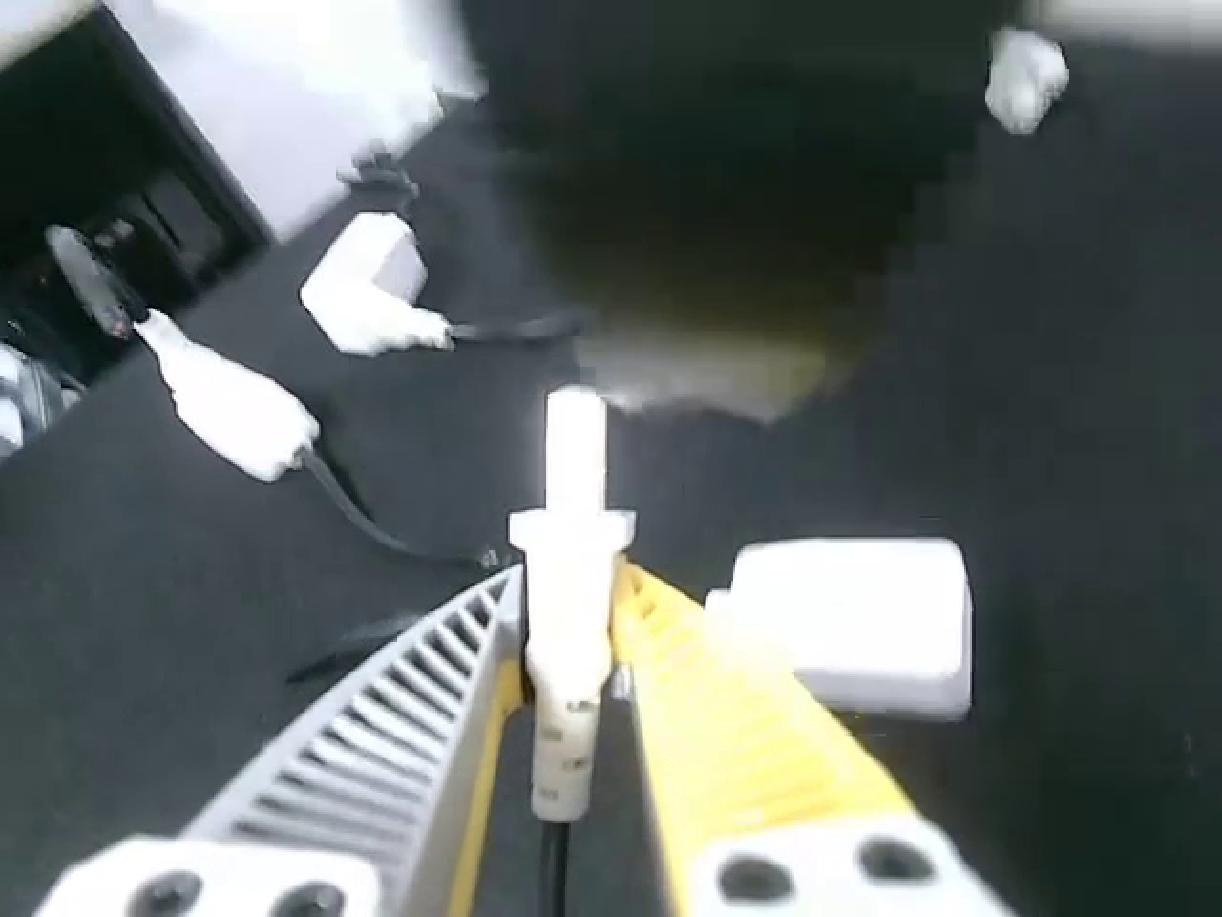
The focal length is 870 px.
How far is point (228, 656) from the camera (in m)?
0.266
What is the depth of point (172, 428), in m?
0.354
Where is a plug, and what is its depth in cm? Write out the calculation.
Pixel: (231, 405)
Endpoints: (193, 430), (238, 363)
Span in the image = sqrt((238 - 193)**2 + (430 - 363)**2) = 81 px
Physical span ~ 2.8 cm
Depth = focal length * physical span / span in the image = 870 * 2.8 / 81 = 30.1 cm
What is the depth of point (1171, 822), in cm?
16.1
